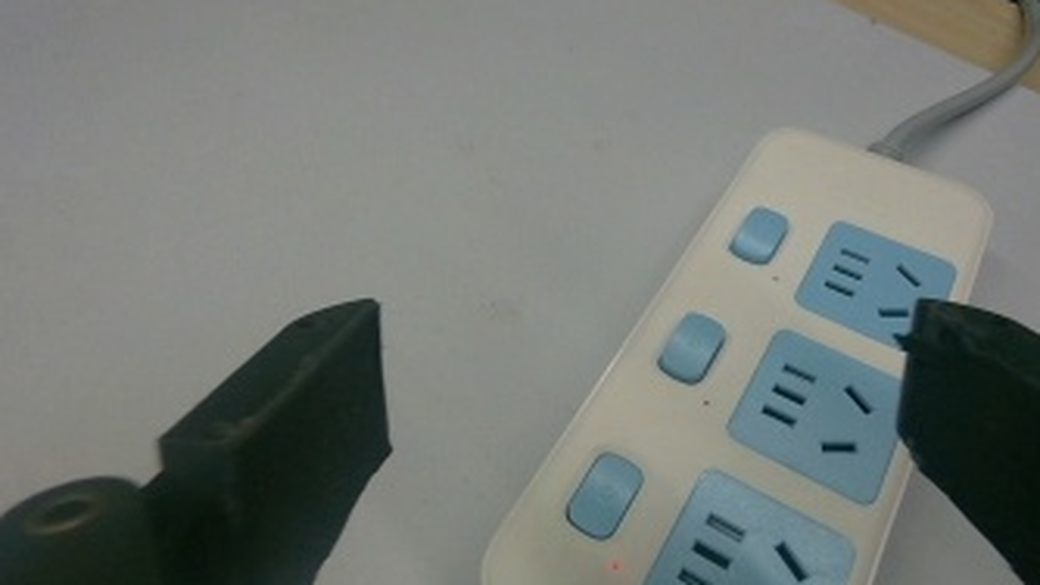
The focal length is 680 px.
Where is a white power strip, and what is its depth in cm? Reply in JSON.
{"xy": [683, 552], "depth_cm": 13.6}
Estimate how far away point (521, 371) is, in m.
0.20
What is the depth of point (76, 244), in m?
0.23
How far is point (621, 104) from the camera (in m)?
0.27
